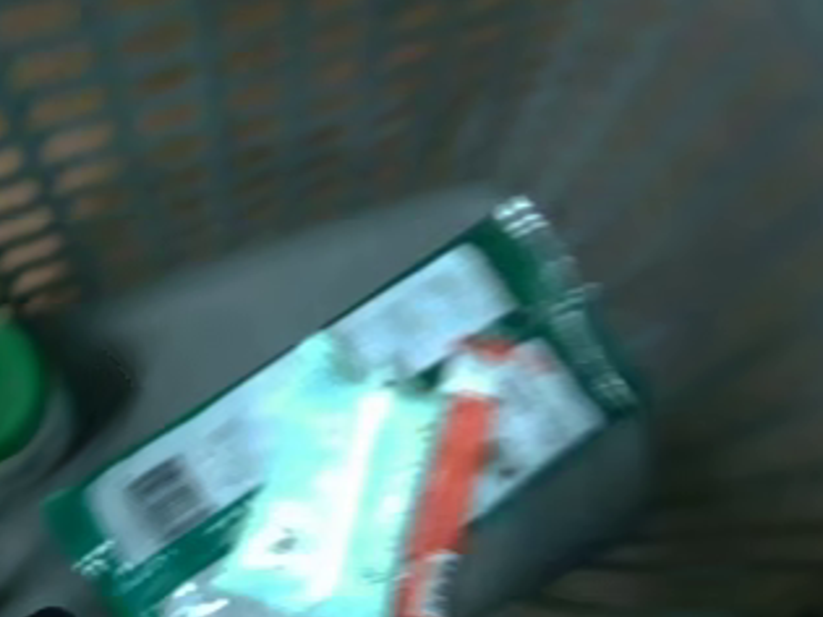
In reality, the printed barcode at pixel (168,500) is 3.1 centimeters wide.
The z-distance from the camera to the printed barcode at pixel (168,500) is 41.8 centimeters.
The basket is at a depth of 30.4 centimeters.
